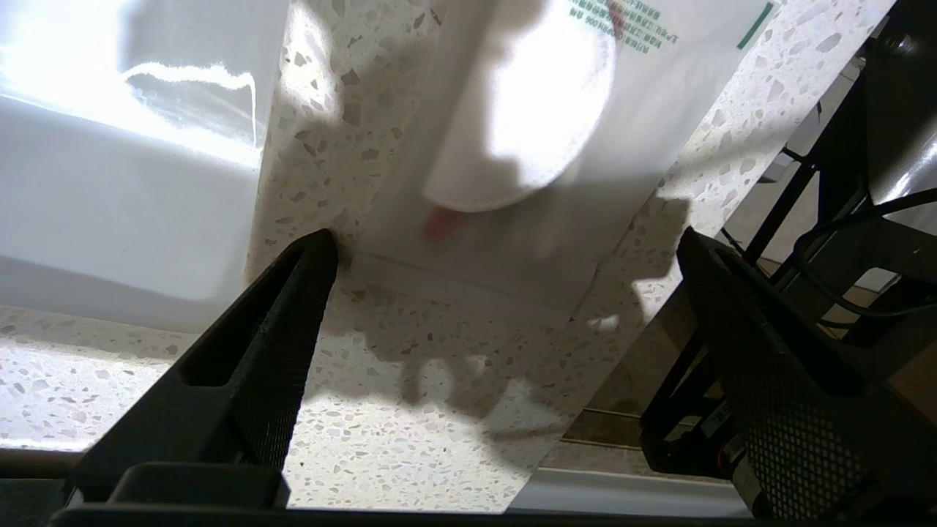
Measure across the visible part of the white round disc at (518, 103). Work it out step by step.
True size: about 3.3 cm
Edges: (466, 82), (592, 134)
Size in the image = sqrt((592 - 466)^2 + (134 - 82)^2) = 136 px
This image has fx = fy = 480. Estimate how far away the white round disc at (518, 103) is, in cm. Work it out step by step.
Depth = focal length * true size / size in the image = 480 * 3.3 / 136 = 11.6 cm
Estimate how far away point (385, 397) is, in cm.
16.7
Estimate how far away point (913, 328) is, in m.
0.30
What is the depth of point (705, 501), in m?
0.80
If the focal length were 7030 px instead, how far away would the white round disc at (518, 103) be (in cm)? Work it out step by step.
Depth = focal length * true size / size in the image = 7030 * 3.3 / 136 = 170.6 cm
